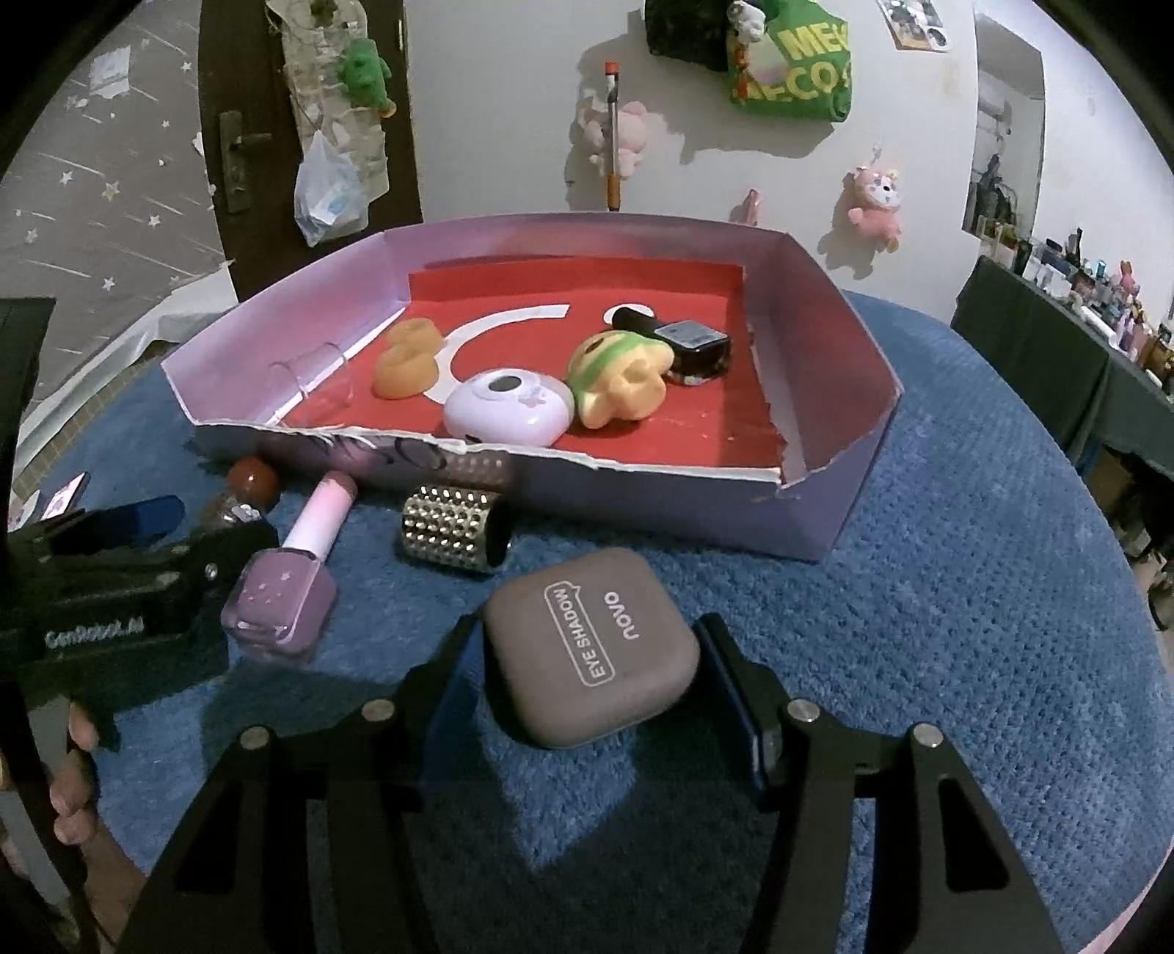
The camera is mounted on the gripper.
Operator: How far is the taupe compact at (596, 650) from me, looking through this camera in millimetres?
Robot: around 103 millimeters
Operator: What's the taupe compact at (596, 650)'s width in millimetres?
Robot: around 46 millimeters
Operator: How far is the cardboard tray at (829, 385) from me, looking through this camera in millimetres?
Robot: around 149 millimeters
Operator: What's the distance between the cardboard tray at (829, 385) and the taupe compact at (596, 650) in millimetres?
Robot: around 129 millimeters
